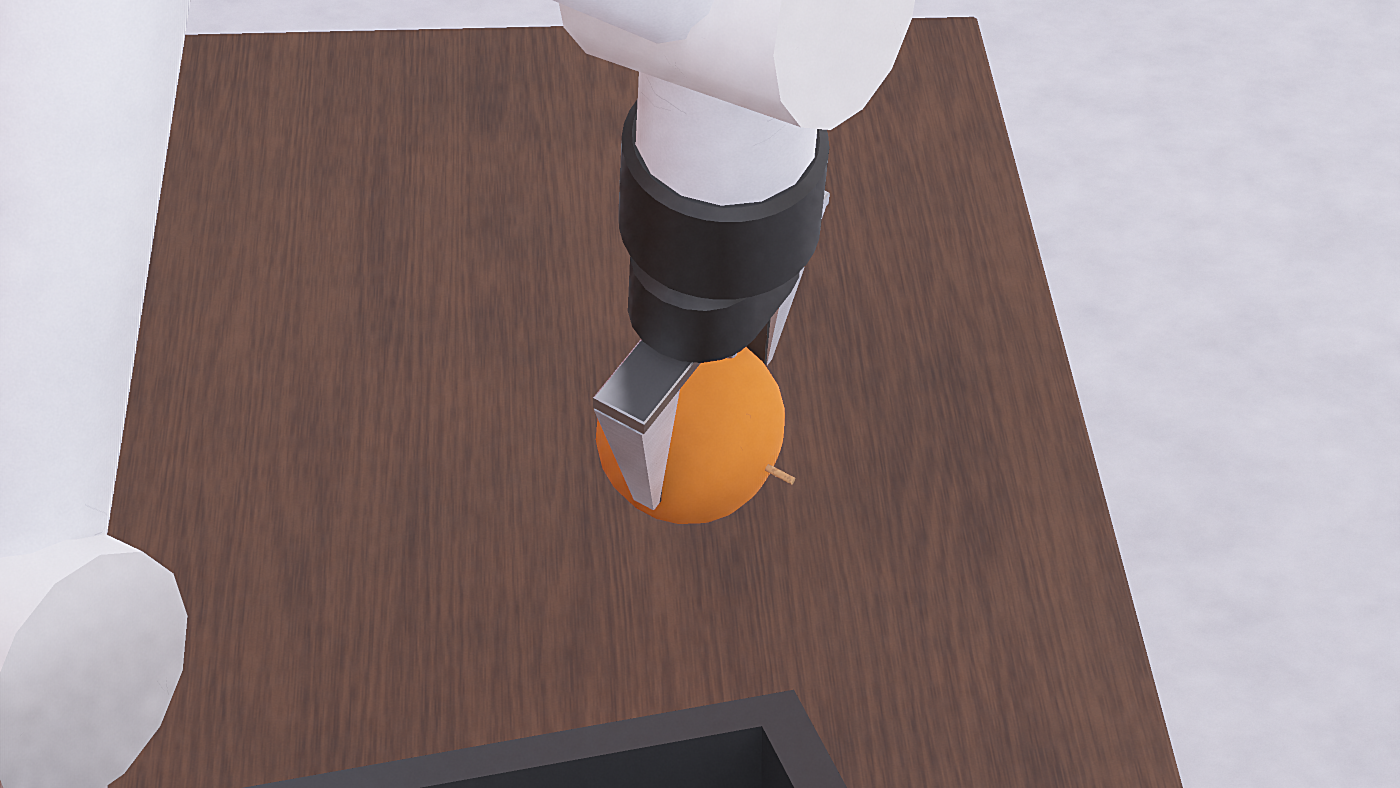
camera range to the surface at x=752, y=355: 1.22 m
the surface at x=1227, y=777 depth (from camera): 2.44 m
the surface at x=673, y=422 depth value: 1.17 m
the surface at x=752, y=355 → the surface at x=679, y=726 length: 0.35 m
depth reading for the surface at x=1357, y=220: 3.09 m
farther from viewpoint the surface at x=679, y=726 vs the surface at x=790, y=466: The surface at x=790, y=466
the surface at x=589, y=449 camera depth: 1.40 m
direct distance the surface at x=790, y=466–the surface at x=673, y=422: 0.23 m
